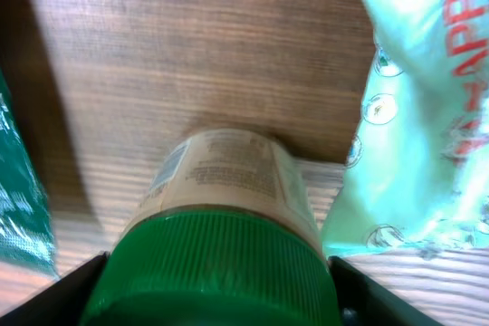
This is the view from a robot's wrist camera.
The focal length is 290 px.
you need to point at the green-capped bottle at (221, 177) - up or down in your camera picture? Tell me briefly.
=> Head up to aim at the green-capped bottle at (221, 177).
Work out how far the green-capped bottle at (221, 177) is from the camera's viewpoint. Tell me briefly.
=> I'd estimate 9.3 centimeters.
